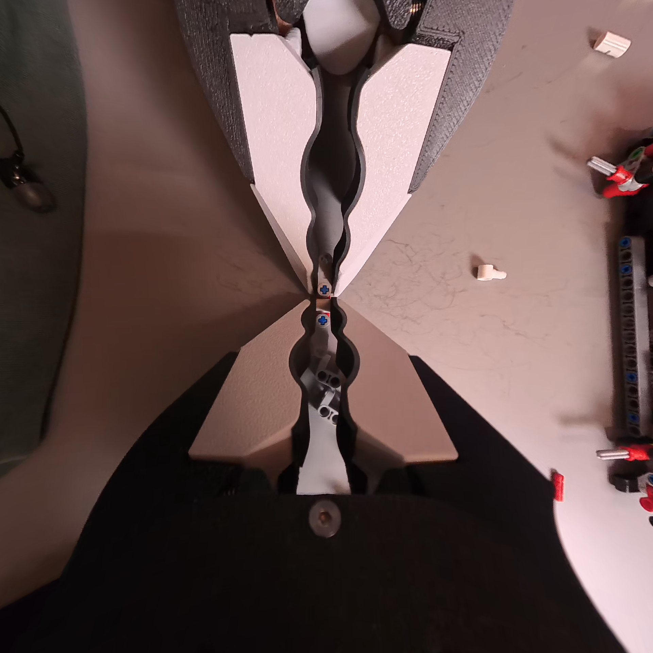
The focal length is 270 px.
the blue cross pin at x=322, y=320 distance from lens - 15 centimetres
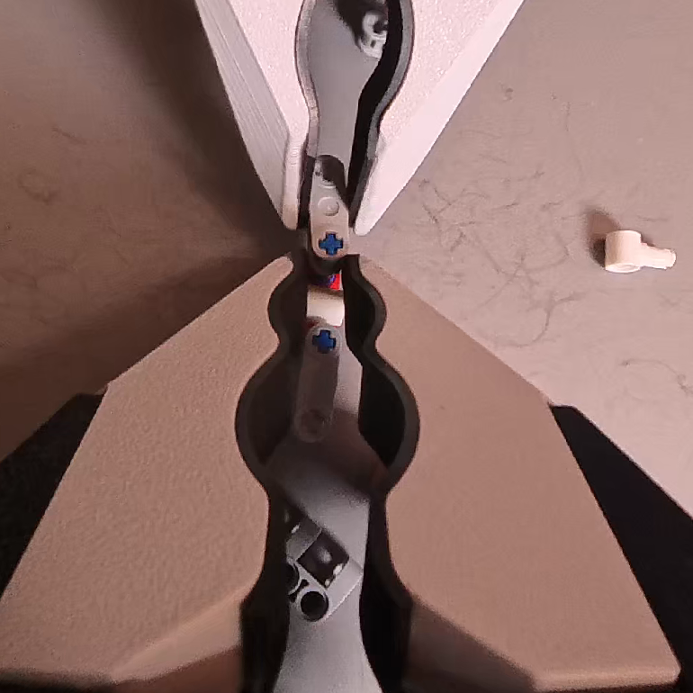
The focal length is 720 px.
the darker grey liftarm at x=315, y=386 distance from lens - 16 centimetres
